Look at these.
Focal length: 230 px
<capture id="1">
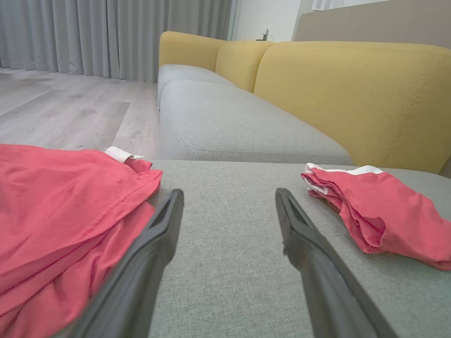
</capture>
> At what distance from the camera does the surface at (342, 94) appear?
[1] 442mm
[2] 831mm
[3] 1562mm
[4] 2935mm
[2] 831mm
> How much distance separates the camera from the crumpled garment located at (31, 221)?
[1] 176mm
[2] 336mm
[1] 176mm
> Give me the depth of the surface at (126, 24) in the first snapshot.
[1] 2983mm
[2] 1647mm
[1] 2983mm
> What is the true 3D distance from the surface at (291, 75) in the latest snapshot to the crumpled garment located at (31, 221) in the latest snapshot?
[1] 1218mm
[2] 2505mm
[1] 1218mm
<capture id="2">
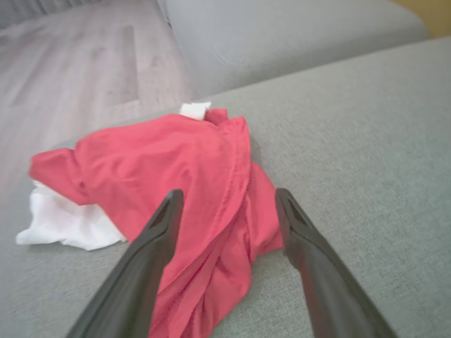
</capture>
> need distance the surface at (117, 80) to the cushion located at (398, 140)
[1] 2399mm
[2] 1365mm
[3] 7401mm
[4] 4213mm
[2] 1365mm
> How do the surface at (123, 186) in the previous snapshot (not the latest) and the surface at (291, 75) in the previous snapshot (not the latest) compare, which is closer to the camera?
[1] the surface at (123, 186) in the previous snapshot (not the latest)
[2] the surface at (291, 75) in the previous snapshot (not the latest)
[1] the surface at (123, 186) in the previous snapshot (not the latest)
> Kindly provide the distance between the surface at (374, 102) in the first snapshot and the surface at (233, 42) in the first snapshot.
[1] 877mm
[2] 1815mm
[2] 1815mm
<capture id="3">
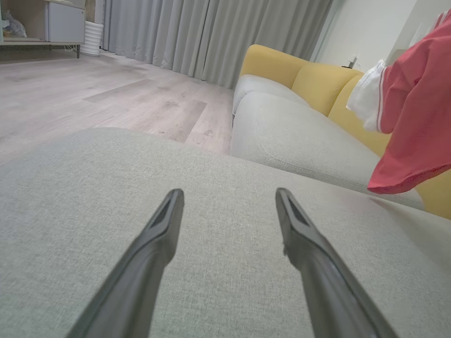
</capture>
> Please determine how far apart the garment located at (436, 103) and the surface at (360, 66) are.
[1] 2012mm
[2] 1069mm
[1] 2012mm
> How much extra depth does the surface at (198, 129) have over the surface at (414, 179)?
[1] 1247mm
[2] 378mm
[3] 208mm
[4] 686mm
[1] 1247mm
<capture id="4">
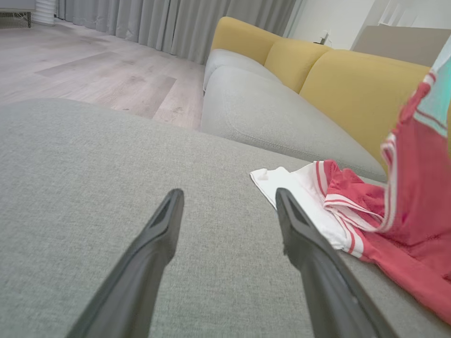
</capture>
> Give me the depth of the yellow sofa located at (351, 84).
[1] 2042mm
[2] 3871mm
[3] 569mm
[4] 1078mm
[4] 1078mm
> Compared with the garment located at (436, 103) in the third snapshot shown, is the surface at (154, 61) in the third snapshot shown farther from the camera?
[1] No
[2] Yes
[2] Yes
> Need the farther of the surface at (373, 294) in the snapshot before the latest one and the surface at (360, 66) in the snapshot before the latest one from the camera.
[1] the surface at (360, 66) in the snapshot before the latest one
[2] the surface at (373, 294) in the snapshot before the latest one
[1] the surface at (360, 66) in the snapshot before the latest one
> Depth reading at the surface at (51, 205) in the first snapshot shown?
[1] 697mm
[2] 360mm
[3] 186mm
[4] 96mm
[3] 186mm
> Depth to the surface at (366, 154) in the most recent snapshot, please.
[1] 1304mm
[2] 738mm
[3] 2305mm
[2] 738mm
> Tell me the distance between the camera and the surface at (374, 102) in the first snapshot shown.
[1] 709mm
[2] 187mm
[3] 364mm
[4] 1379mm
[1] 709mm
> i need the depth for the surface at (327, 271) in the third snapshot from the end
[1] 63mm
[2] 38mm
[1] 63mm
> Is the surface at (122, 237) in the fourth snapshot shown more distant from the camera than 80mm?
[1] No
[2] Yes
[2] Yes
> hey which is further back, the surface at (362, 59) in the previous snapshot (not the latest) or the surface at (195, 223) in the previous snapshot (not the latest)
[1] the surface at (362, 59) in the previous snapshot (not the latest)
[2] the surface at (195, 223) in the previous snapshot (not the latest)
[1] the surface at (362, 59) in the previous snapshot (not the latest)
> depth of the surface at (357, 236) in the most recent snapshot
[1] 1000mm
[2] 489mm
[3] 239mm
[3] 239mm
